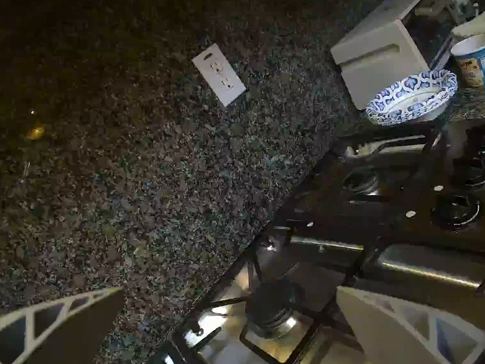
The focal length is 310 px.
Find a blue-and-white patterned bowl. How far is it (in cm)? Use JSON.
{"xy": [410, 93], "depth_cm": 63.2}
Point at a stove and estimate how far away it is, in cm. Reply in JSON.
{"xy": [481, 220], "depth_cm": 34.2}
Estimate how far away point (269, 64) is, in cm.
67.9
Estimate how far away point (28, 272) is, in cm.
46.2
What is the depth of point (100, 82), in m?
0.503
